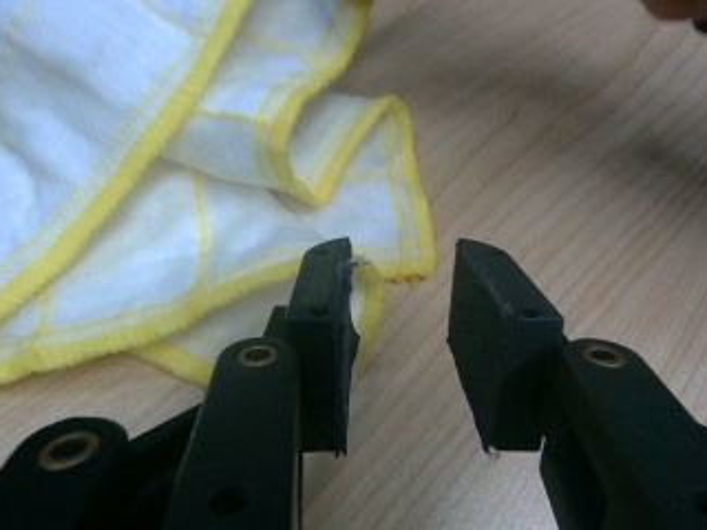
Depth reading at point x=504, y=361? Use meters.
0.075 metres
which of point x=365, y=96 and point x=91, y=363 does the camera see from farther away
Point x=365, y=96
Point x=460, y=319 — depth? Use meters.
0.097 metres
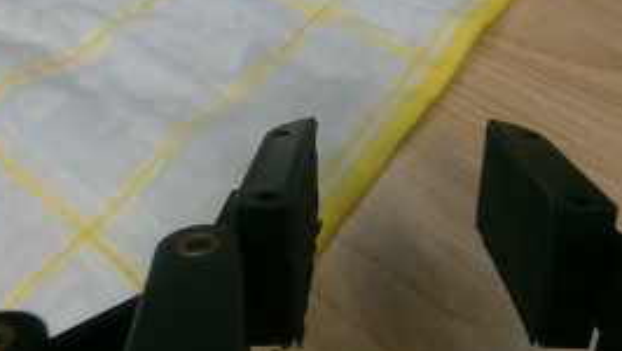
Depth reading at point x=309, y=33? Use meters.
0.154 metres
which of point x=242, y=97 and point x=223, y=277 does the camera see from farther away
Point x=242, y=97
Point x=54, y=237 — depth? Use meters.
0.130 metres
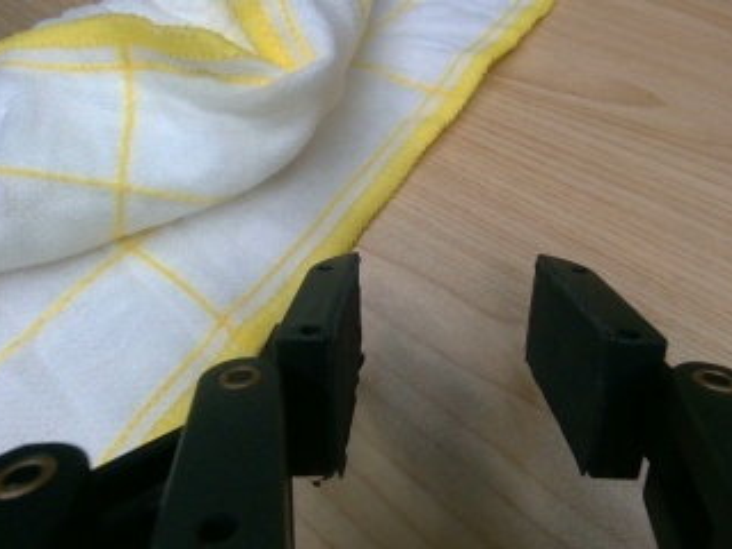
Depth reading at point x=703, y=316? Use meters.
0.116 metres
which of point x=399, y=170 and point x=419, y=440 does the camera see from farther away
Point x=399, y=170
Point x=442, y=255 — depth? Use meters.
0.130 metres
